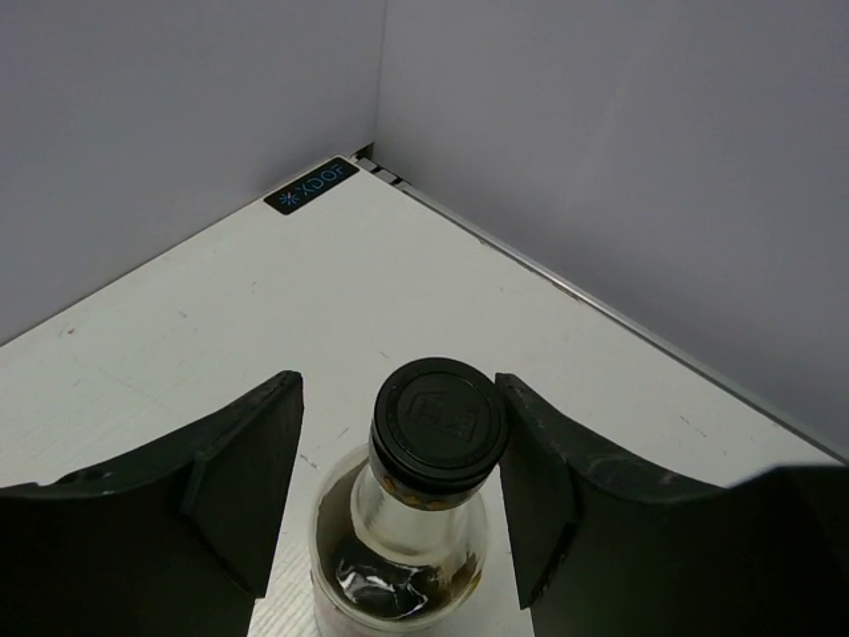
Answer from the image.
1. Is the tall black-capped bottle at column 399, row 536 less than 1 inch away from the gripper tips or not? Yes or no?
No
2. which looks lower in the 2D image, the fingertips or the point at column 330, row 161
The fingertips
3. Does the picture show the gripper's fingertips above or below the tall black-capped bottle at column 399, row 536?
Above
